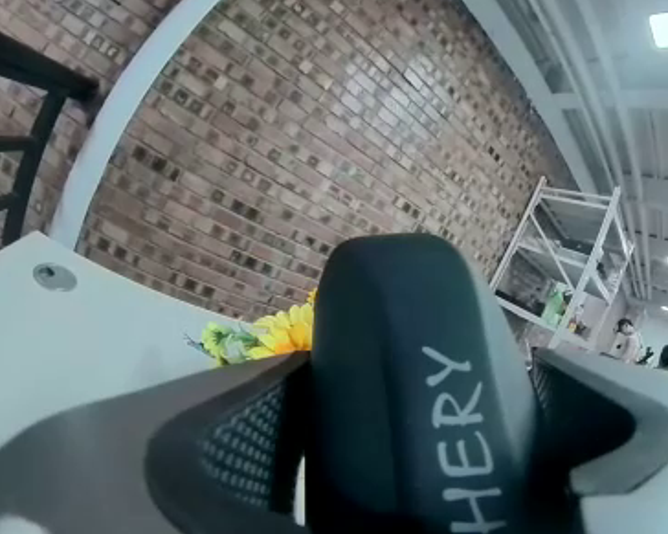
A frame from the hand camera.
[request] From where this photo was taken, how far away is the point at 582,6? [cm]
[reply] Estimated at 57.1 cm.
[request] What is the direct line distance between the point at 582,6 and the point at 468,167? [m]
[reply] It comes to 1.062 m.
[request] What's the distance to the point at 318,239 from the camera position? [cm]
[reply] Roughly 120.0 cm.
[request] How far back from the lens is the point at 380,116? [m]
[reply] Maybe 1.066 m.
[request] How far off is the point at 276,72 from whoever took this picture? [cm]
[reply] Depth: 88.9 cm.
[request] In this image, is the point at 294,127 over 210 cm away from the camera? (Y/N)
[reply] N
